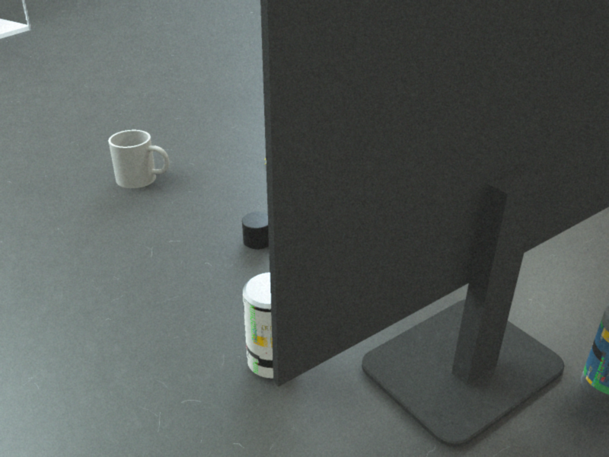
Query: The cylinder near (255,230) is how far from the spot at (518,297)? Tell me briefly.
Result: Straight line: 41.0 centimeters.
Query: How far does the mug near (135,158) lie from the point of view of this shot? Answer in a sentence.
Result: I'd say 114.3 centimeters.
Query: What's the range from the camera to the cylinder near (255,230)? Tell me briefly.
Result: About 99.0 centimeters from the camera.
Query: How far do you reckon the spot at (255,218) is from the spot at (7,41)? Answer in a sentence.
Result: It comes to 135.9 centimeters.
Query: The spot at (497,54): less than 30 centimeters from camera? Reply YES or NO.
Result: NO.
Query: What depth would a depth sensor at the camera report for the spot at (301,270)? Tell me briefly.
Result: 51.7 centimeters or so.
